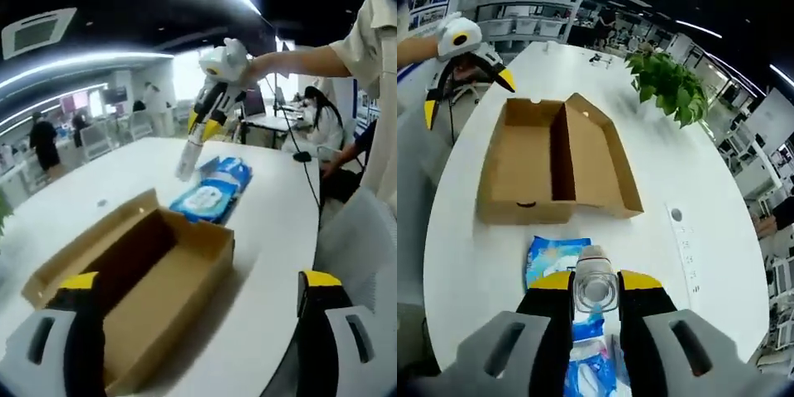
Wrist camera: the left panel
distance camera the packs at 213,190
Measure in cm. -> 45 centimeters
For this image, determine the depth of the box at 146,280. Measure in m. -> 0.28 meters
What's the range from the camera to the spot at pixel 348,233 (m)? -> 0.23 meters
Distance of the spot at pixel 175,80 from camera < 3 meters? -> No
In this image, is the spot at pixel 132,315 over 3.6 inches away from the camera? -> Yes
